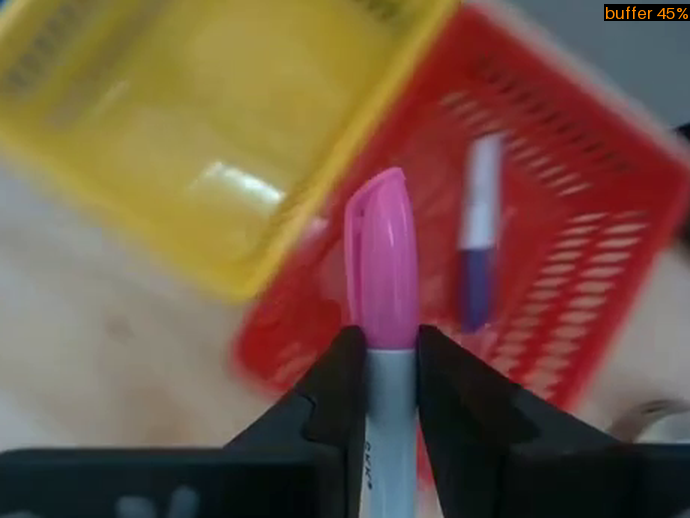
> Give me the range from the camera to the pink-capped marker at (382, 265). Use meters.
0.103
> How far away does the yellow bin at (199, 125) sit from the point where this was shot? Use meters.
0.208
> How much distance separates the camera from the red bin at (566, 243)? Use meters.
0.224
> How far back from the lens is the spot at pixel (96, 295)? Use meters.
0.201
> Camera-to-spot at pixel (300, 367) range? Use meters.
0.175
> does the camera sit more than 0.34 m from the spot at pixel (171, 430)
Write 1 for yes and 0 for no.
0
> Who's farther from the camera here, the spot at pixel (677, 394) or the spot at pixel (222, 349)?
spot at pixel (677, 394)
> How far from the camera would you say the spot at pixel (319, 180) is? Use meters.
0.160
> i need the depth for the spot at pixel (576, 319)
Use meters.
0.191
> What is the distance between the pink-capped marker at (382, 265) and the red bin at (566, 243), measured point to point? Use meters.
0.154
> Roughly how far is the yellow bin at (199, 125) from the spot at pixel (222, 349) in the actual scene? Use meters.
0.097
